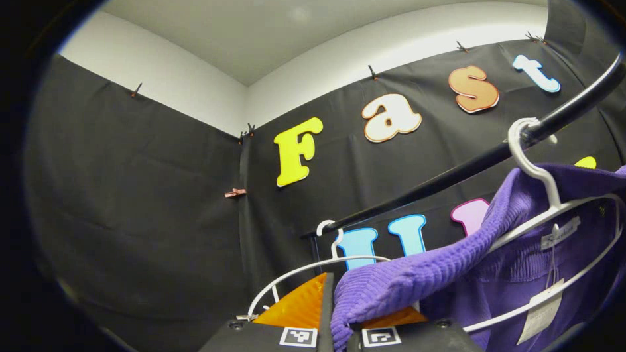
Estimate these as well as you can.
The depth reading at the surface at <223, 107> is 51 inches.
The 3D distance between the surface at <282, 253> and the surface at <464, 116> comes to 35 inches.
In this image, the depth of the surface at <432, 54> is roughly 27 inches.
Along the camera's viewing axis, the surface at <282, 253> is 32 inches out.
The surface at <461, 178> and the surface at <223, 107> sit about 57 inches from each other.
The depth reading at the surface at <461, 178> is 7 inches.
